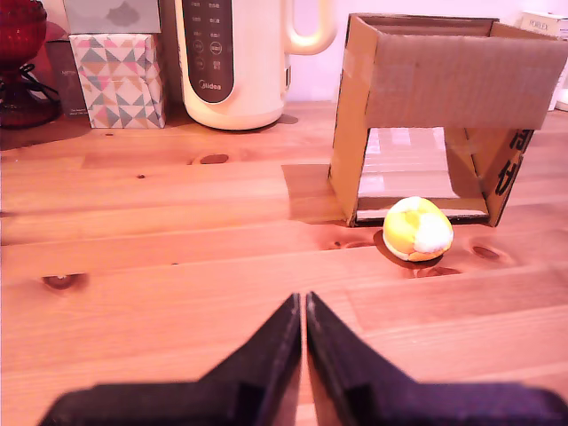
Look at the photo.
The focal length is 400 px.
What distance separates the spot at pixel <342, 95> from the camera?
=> 40.5 cm
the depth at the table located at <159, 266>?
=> 33.7 cm
